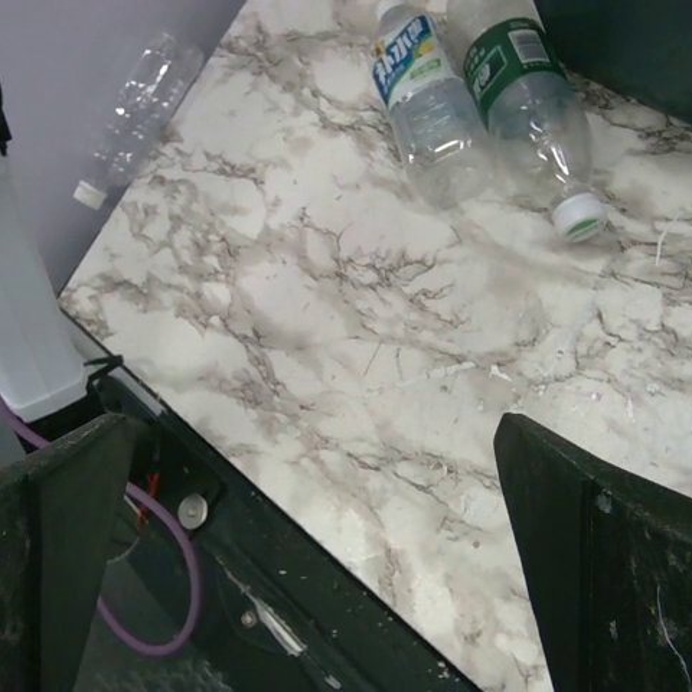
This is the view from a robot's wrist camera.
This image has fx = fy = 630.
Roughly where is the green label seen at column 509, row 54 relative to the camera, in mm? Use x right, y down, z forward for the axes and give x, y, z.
(121, -208, 435)
